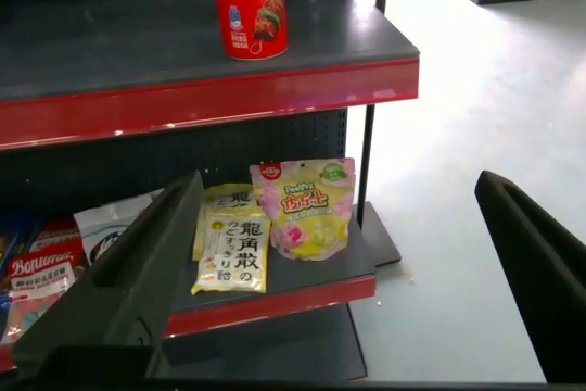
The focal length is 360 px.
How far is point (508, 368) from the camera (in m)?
1.12
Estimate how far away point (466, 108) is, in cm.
210.8
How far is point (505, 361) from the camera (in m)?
1.14
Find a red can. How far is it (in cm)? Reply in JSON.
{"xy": [252, 17], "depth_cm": 31.7}
